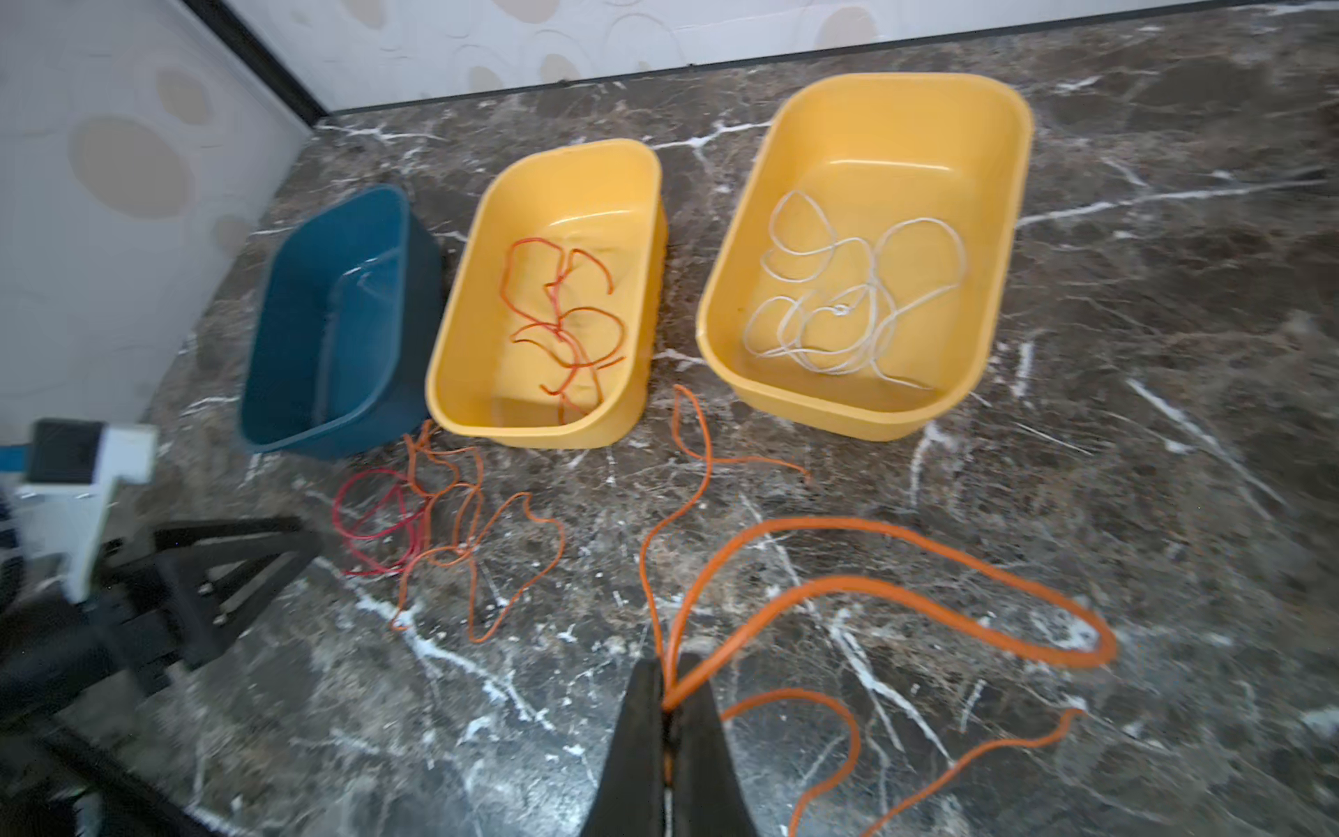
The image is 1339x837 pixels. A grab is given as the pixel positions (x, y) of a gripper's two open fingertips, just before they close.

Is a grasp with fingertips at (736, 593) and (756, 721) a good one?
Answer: Yes

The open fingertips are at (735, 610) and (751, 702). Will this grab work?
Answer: Yes

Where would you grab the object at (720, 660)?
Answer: [[838, 560], [850, 614]]

